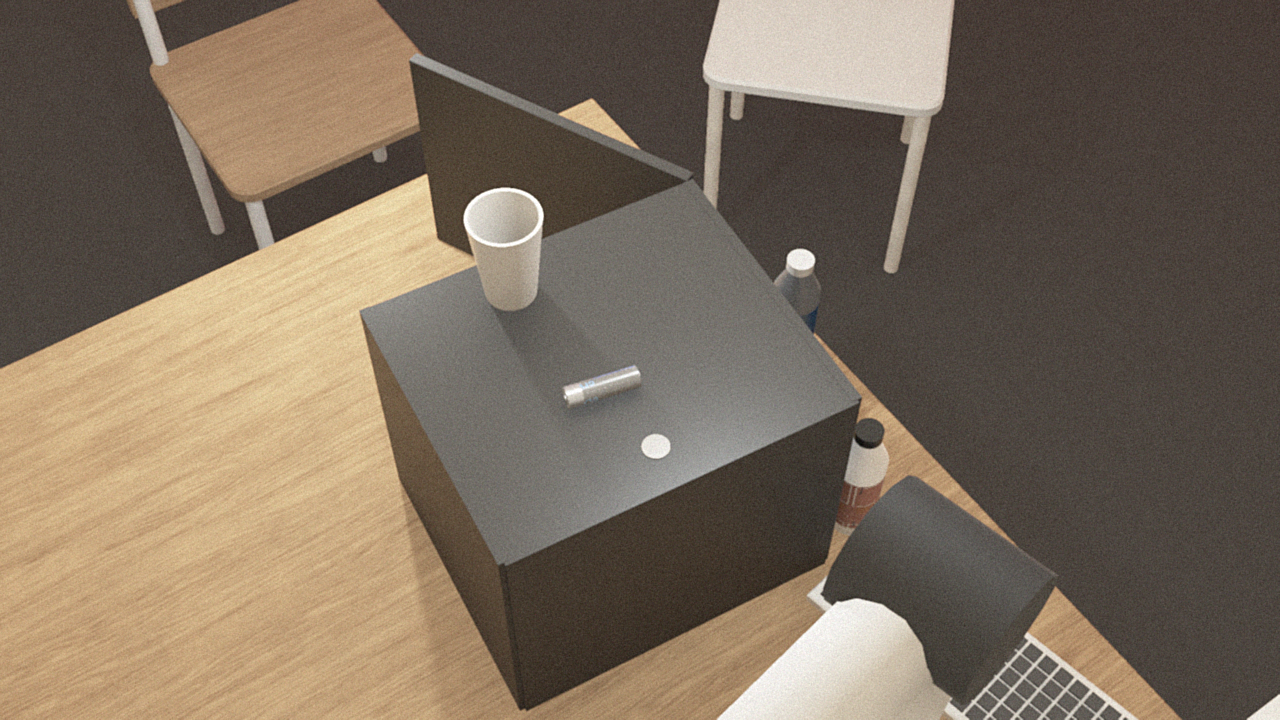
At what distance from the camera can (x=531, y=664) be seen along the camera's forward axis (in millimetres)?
1399

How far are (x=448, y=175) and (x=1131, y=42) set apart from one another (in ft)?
7.317

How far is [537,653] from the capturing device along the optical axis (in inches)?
54.65

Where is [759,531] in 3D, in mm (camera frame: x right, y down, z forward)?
(117, 168, 1435)

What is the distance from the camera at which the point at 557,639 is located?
138.7 centimetres

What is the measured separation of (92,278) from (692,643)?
1915 mm

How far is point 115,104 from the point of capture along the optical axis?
3.275 meters

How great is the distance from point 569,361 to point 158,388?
0.609 meters

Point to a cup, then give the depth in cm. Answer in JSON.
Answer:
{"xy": [509, 261], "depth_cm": 133.3}

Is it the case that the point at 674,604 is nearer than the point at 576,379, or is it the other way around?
the point at 576,379

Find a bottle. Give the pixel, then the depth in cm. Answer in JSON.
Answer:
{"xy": [862, 475], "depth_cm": 150.4}

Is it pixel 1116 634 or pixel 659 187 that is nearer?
pixel 659 187

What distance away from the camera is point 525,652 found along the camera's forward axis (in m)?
1.374

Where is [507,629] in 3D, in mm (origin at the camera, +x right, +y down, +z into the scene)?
(-121, 245, 1331)

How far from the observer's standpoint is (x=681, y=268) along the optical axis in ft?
4.707

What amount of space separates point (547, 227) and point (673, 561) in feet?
1.600

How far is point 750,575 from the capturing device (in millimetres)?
1502

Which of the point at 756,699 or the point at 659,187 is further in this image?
the point at 659,187

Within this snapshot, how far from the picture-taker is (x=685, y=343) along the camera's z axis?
1.379 meters
